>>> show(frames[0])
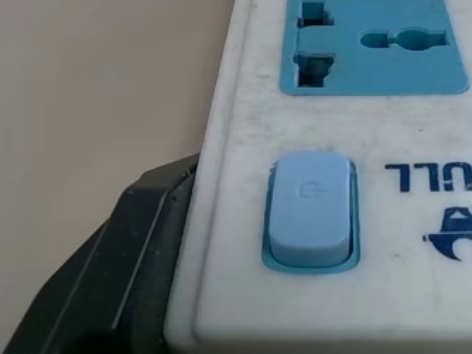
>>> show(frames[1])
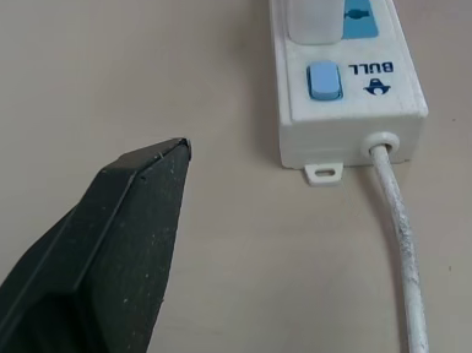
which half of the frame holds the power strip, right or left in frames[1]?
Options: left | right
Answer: right
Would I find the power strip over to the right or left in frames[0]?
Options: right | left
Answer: right
